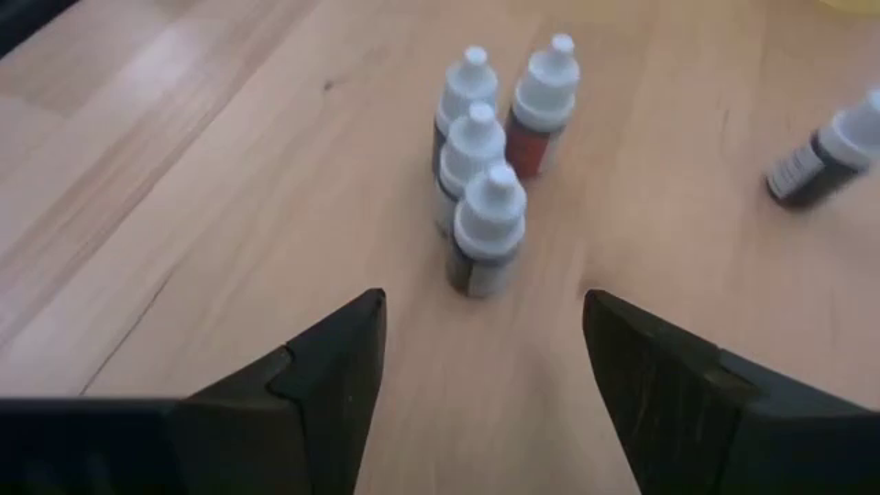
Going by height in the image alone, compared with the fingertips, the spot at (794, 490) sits lower.
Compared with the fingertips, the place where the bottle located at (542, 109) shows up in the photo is higher.
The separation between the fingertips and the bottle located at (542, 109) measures 6.2 cm.
